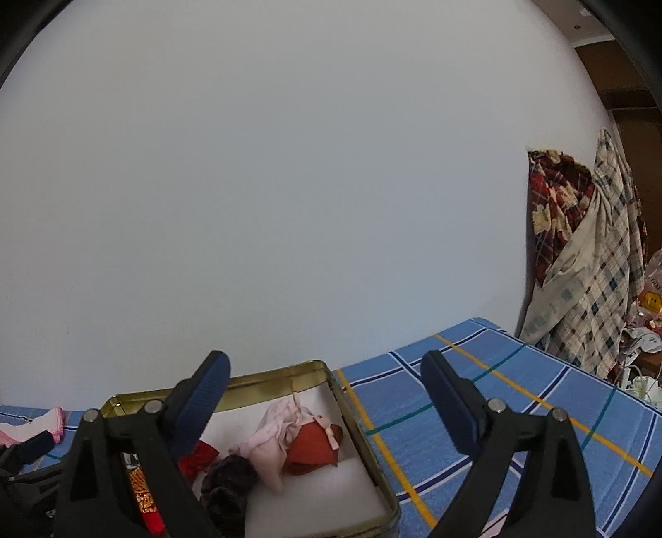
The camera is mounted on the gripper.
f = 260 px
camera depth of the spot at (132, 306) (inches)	9.8
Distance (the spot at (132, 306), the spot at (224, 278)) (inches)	5.2
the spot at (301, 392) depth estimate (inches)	10.5
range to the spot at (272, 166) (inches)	10.2
